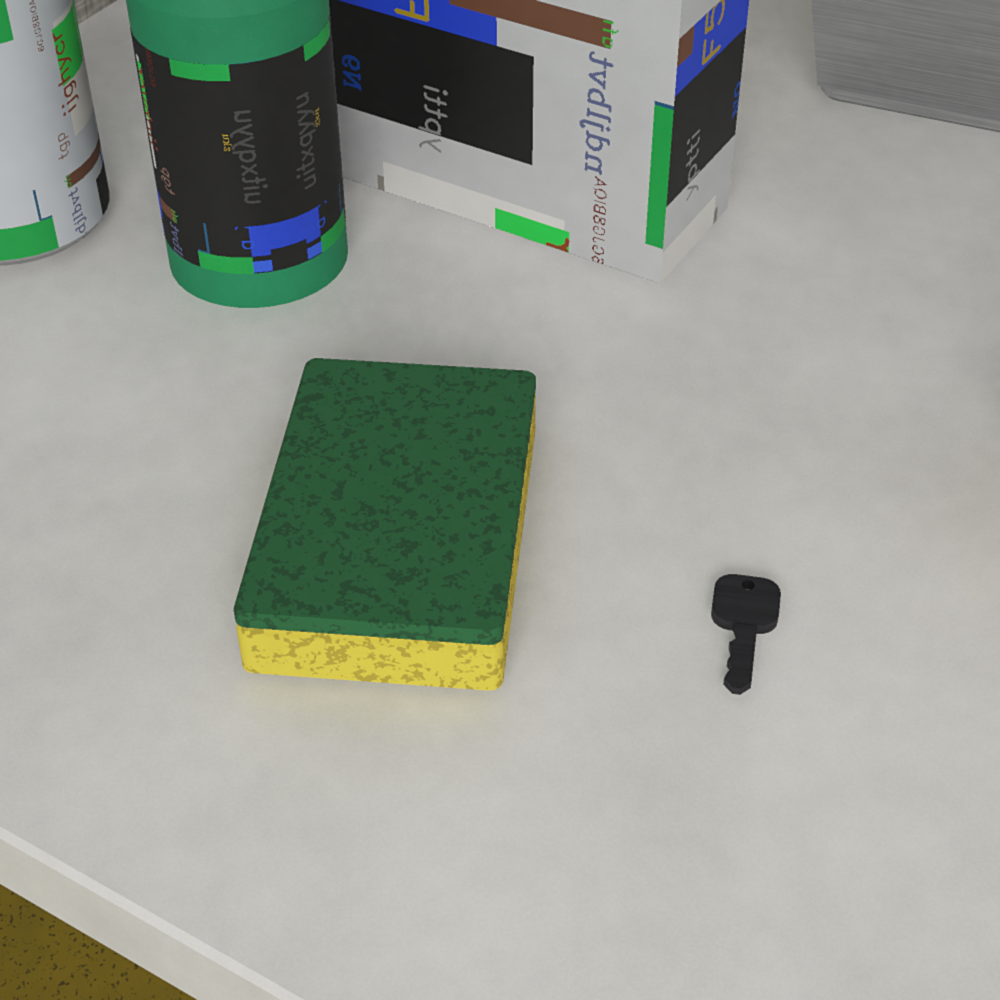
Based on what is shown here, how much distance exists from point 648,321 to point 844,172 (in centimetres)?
12.9

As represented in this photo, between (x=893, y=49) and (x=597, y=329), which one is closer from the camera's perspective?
(x=597, y=329)

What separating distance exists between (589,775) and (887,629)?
0.10 metres

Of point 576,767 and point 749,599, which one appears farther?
point 749,599

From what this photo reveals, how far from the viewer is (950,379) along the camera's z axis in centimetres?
57.6

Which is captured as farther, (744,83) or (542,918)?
(744,83)

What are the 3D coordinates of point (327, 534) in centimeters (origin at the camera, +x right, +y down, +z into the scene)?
(-4.9, 1.0, 48.5)

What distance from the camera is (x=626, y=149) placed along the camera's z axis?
0.59 meters

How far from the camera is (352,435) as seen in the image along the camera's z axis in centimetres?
51.6

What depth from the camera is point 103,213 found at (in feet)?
2.11

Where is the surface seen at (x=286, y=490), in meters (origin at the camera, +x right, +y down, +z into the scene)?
(-0.063, -0.003, 0.498)

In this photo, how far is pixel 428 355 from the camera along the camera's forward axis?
0.59 meters

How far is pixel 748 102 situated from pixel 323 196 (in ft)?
0.70

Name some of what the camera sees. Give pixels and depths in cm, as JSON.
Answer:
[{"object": "sponge", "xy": [392, 526], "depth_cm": 48.7}]

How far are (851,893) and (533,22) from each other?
31.2 cm

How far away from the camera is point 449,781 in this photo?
0.45 metres

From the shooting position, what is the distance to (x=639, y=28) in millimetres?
555

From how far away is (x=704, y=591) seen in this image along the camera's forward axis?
0.50 metres
